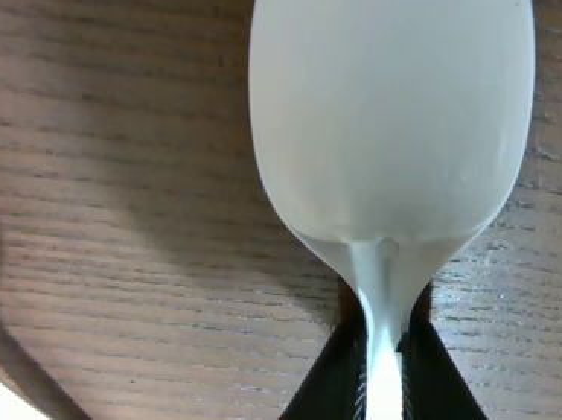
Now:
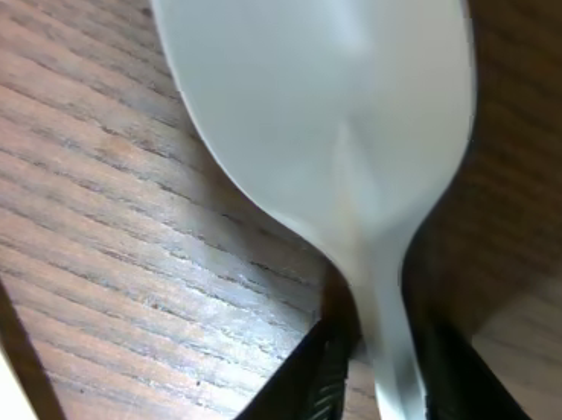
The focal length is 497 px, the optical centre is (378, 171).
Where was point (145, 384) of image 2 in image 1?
out of view
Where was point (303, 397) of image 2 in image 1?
on the gripper
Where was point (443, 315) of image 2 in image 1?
on the gripper
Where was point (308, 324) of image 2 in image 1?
on the gripper
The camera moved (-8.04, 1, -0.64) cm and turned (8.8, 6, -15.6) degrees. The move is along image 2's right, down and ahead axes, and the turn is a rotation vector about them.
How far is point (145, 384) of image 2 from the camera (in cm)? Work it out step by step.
Same point in image 1: out of view, so can't triangulate
Estimated depth ≈ 10.3 cm
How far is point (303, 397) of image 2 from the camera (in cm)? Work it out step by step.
Same point in image 1: it moves with the camera, so can't triangulate
Estimated depth ≈ 6.4 cm
